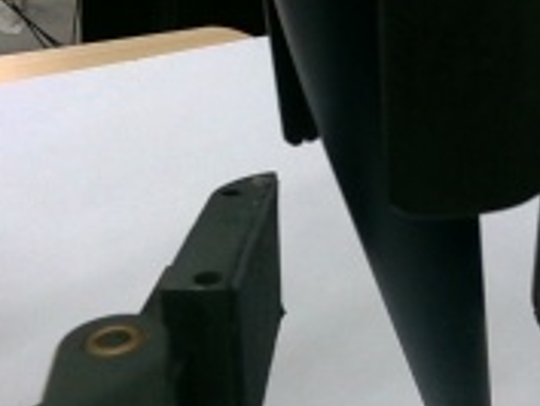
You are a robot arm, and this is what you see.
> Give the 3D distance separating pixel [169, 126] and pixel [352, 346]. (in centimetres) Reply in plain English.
About 21.7 centimetres.
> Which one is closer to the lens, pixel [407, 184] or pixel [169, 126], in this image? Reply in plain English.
pixel [407, 184]
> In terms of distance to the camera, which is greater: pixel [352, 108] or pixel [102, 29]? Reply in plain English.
Pixel [102, 29] is deeper.
